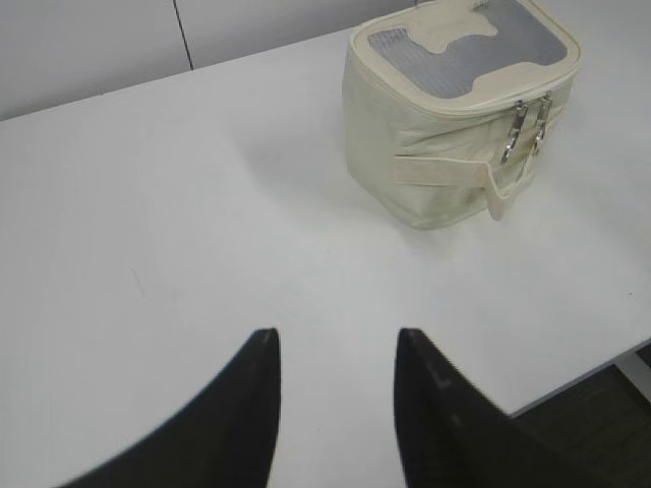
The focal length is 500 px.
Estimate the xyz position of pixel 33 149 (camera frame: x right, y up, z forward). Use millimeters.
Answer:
(-333, 88, 575)

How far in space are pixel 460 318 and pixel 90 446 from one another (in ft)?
0.937

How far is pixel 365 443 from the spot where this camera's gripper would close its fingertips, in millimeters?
248

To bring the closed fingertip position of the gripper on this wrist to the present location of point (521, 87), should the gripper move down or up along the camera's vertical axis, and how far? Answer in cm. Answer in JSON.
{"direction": "up", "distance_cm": 13.5}

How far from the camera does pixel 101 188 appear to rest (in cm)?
52.6

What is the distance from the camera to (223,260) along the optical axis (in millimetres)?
453

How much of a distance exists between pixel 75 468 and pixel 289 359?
0.159 m

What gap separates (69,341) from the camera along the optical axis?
15.94 inches

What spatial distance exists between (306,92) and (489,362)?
400 millimetres

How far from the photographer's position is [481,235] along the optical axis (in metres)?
0.459

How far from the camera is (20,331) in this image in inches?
16.23

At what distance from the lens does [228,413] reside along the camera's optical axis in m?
0.080

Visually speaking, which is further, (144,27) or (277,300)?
(144,27)

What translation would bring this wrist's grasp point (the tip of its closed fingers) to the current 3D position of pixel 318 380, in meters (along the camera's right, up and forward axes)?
(-0.007, -0.082, 0.251)

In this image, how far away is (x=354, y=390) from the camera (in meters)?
0.365

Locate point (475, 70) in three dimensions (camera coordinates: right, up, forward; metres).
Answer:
(0.117, 0.123, 0.394)

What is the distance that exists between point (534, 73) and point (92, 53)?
1.715 ft

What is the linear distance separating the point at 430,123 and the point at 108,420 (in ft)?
1.033

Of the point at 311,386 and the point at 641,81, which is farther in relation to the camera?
the point at 641,81

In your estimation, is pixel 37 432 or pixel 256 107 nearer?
pixel 37 432

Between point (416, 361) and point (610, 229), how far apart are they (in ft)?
1.421

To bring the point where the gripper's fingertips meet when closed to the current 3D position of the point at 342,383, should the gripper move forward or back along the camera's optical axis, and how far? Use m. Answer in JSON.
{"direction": "forward", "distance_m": 0.249}

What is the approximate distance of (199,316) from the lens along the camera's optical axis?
1.358ft

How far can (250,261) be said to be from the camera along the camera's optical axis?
451 mm

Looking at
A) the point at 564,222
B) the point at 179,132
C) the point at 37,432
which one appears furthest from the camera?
the point at 179,132

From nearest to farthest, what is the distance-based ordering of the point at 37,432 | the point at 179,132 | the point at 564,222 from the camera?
the point at 37,432 → the point at 564,222 → the point at 179,132

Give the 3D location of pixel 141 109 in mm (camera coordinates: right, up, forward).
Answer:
(-227, 146, 621)
